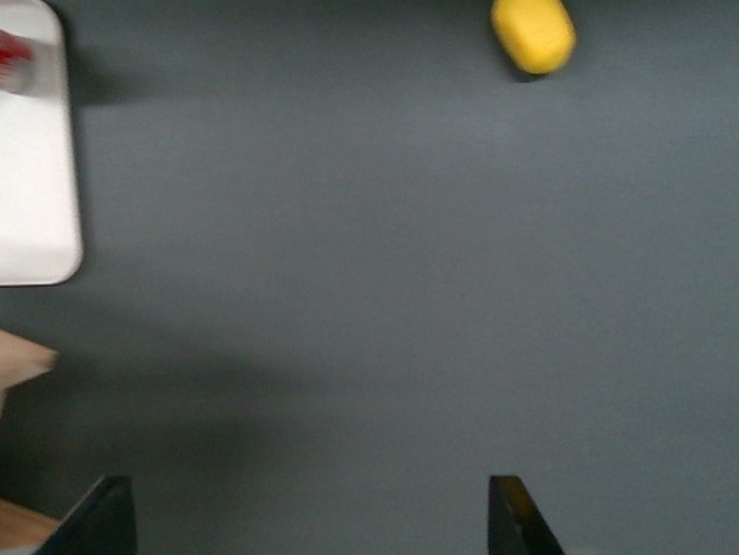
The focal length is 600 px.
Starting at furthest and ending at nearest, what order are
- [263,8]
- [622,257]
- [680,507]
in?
[680,507] > [622,257] > [263,8]

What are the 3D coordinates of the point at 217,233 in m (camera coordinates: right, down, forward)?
(-0.146, -0.042, 0.574)

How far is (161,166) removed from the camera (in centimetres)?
56.5

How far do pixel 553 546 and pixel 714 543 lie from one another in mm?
646

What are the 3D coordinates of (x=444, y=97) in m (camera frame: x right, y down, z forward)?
(0.068, -0.165, 0.557)

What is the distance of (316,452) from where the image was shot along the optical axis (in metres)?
0.606

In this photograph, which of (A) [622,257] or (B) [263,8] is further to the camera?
(A) [622,257]

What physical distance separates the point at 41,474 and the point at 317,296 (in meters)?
0.348

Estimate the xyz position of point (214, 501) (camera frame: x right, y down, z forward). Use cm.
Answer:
(-16.0, 23.1, 61.3)

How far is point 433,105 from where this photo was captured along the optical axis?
0.558 meters

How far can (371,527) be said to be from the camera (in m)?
0.618

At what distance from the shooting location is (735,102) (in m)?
0.560

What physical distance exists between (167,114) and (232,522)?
1.362ft

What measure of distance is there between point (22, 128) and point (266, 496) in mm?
434

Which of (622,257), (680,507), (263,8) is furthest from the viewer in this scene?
(680,507)

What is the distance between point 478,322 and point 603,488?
0.215 meters

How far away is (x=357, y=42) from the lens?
550mm

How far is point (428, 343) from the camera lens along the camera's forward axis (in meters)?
0.591

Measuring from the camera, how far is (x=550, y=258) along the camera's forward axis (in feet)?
1.901

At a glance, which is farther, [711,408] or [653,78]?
[711,408]

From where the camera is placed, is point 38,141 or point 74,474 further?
point 74,474

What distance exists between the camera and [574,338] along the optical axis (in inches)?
23.26

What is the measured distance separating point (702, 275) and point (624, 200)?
0.106 m
